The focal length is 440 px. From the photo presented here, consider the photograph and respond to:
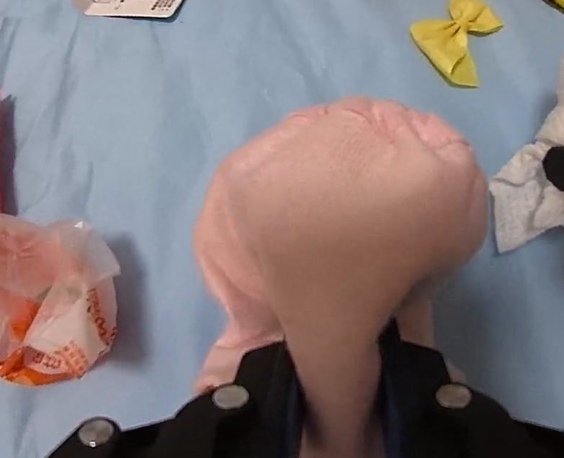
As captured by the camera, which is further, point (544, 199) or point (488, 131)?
point (488, 131)

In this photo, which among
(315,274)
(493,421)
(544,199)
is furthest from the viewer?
(544,199)

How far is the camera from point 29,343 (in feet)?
0.43

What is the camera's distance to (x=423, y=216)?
8.8cm

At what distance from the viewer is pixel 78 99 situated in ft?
0.72

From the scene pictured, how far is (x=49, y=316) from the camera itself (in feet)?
0.45

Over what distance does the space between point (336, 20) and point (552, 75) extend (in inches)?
5.02

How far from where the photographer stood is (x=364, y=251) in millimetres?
85

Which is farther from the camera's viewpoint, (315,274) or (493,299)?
(493,299)

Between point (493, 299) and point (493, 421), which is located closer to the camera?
point (493, 421)

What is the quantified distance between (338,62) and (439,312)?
0.437 ft

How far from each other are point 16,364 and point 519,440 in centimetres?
18.4

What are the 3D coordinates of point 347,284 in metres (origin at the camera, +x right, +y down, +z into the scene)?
(0.013, 0.011, 0.085)

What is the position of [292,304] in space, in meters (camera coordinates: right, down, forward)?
(0.002, 0.015, 0.088)

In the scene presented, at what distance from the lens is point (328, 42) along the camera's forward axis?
0.22 m

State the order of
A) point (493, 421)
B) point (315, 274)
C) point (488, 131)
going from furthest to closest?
point (488, 131), point (315, 274), point (493, 421)

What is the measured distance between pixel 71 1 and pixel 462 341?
29.1cm

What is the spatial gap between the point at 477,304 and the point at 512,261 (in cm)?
2.6

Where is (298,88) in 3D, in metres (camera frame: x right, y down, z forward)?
(0.007, -0.069, 0.211)

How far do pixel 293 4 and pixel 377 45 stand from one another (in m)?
0.06

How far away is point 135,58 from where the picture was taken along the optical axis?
0.23 metres

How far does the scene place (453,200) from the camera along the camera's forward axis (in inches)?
3.58

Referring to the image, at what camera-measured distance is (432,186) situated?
8.9cm
